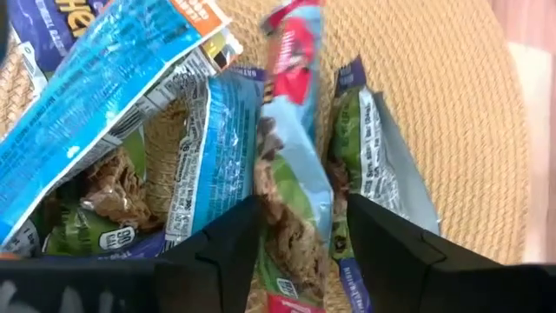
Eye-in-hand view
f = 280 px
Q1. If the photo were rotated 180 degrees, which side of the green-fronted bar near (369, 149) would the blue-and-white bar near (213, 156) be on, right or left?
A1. Right

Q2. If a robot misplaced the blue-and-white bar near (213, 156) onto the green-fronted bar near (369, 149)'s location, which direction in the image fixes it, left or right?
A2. Left

